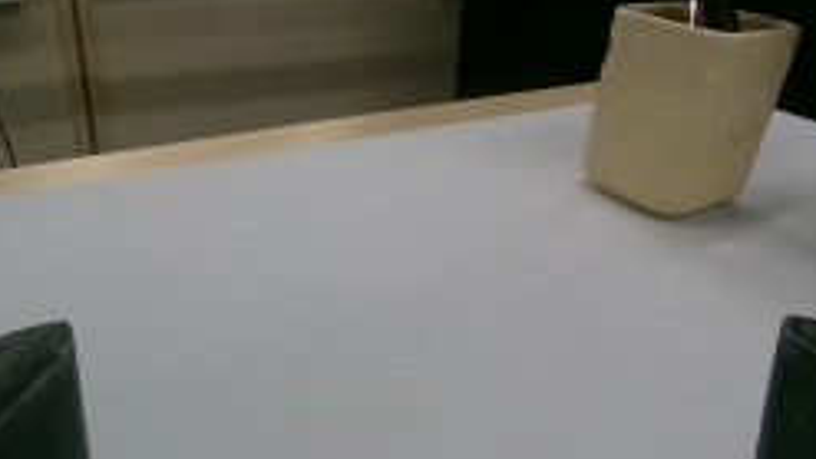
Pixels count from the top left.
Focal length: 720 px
Width of the cream square cup please. In cm, please.
Around 9.6 centimetres

From where this photo was taken, how far away is the cream square cup (cm)?
Around 38.5 centimetres

